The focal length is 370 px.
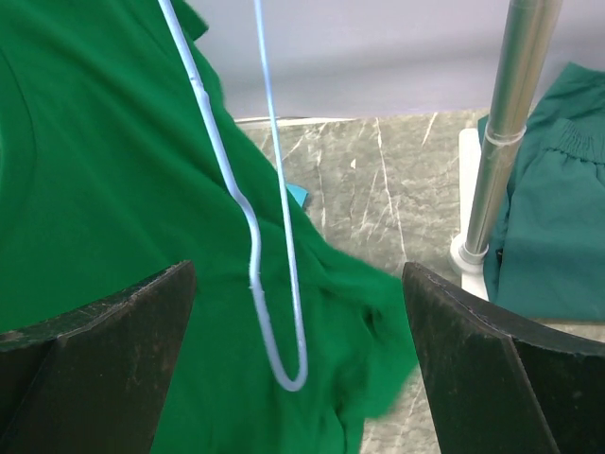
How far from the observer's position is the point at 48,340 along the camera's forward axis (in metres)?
0.070

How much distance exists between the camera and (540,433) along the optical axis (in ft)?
0.209

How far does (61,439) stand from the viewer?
0.074m

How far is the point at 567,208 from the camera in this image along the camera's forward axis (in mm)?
423

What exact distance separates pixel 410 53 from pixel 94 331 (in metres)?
0.547

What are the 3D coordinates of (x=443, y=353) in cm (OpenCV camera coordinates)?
(3.8, 3.6, 10.3)

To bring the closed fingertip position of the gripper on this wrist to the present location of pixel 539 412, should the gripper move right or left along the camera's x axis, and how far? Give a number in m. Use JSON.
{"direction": "right", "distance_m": 0.043}

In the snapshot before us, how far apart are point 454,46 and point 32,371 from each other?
0.567m

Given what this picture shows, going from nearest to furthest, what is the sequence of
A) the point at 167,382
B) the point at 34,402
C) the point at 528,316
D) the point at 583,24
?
the point at 34,402
the point at 167,382
the point at 528,316
the point at 583,24

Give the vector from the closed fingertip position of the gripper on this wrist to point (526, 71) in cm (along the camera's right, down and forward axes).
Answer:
(12.1, -10.0, 4.7)

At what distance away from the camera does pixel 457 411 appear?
9.4cm

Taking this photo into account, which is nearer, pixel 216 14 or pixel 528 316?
pixel 528 316

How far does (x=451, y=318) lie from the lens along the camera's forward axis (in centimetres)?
9.7

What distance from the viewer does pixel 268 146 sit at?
25.50 inches

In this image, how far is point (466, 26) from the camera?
1.551 feet

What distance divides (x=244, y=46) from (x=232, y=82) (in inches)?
3.31

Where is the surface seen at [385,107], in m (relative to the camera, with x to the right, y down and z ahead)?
(0.124, -0.193, 0.607)

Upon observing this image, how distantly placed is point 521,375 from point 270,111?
64.1 centimetres

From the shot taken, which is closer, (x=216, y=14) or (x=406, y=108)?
(x=216, y=14)

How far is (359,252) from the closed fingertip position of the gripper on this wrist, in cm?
37.5

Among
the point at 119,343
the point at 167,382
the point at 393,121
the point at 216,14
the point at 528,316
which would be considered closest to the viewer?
the point at 119,343

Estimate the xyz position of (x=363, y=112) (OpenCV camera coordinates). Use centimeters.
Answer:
(9.0, -19.0, 62.3)

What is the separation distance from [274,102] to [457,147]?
0.317 meters

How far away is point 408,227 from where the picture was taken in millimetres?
512

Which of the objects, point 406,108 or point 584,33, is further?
point 406,108

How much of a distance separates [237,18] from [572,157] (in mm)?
471

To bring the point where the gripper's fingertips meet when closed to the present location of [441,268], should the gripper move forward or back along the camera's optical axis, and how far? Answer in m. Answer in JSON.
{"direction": "forward", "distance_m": 0.327}
